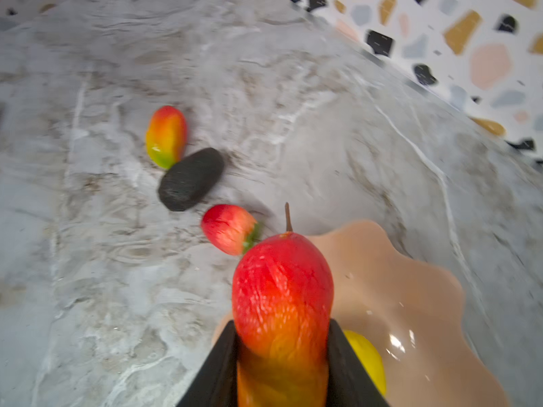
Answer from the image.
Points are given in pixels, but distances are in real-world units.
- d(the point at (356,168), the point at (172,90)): 311 millimetres
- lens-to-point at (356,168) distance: 331 millimetres
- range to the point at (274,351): 74 millimetres
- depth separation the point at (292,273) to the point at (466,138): 273 millimetres
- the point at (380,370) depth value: 208 millimetres
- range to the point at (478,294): 276 millimetres
